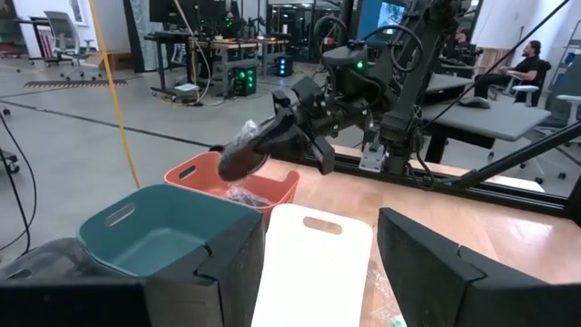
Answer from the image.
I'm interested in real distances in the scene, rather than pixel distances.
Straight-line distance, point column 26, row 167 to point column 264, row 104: 314.1 centimetres.
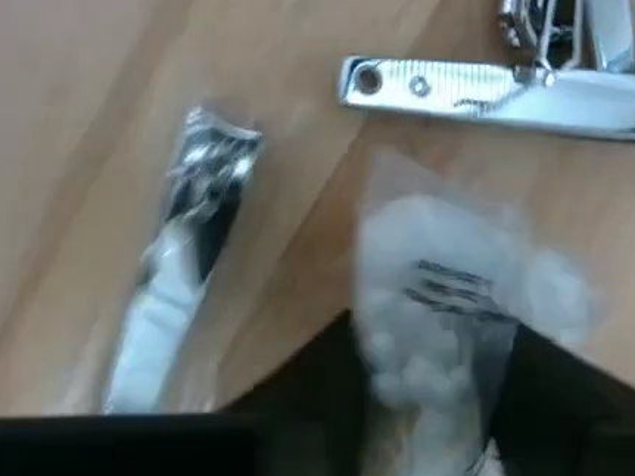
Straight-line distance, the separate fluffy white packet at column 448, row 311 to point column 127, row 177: 7.4 centimetres.
